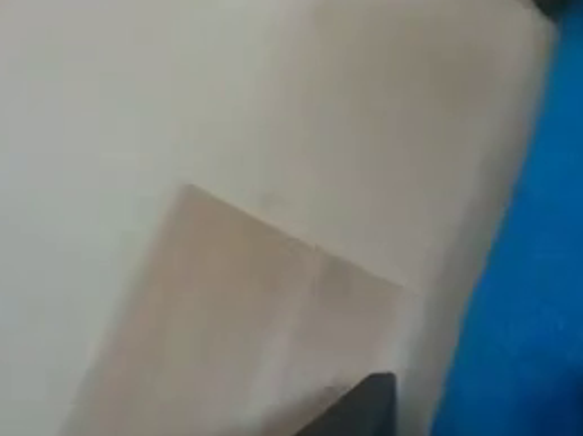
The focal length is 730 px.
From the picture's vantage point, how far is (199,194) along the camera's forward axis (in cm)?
11.9

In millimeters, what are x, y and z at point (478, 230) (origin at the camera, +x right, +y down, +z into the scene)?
(36, 2, 139)

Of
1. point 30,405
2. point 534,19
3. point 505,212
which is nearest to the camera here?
point 30,405

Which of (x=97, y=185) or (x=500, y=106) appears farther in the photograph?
(x=500, y=106)

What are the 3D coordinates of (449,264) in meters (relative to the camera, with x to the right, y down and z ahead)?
(0.029, 0.008, 0.133)

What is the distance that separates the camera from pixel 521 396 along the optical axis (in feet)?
0.368

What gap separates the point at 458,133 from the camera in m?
0.145

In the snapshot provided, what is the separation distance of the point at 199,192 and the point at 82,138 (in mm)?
18

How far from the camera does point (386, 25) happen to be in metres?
0.148

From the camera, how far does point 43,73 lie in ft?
0.385

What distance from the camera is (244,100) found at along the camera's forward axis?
129 mm

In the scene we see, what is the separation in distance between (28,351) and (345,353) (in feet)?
0.151

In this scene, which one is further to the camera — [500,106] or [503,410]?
[500,106]

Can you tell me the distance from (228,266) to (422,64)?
0.201 feet

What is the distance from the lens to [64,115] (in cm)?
11.6

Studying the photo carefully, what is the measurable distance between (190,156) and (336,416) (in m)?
0.052

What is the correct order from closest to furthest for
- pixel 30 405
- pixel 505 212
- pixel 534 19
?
pixel 30 405, pixel 505 212, pixel 534 19

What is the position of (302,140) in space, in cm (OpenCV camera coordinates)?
(0.2, -1.3, 13.1)

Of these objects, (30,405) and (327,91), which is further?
(327,91)

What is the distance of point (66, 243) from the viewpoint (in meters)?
0.109

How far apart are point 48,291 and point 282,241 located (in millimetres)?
36

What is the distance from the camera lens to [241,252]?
0.118 m

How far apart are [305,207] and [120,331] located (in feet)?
0.121
